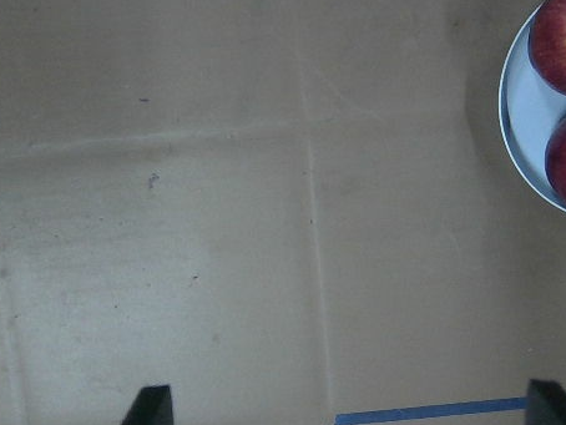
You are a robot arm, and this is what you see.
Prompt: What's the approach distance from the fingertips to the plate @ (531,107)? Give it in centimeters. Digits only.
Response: 28.1

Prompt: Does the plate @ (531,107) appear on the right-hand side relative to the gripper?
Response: yes

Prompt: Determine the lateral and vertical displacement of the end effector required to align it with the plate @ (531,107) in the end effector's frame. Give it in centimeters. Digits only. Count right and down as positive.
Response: 15.8, -9.3

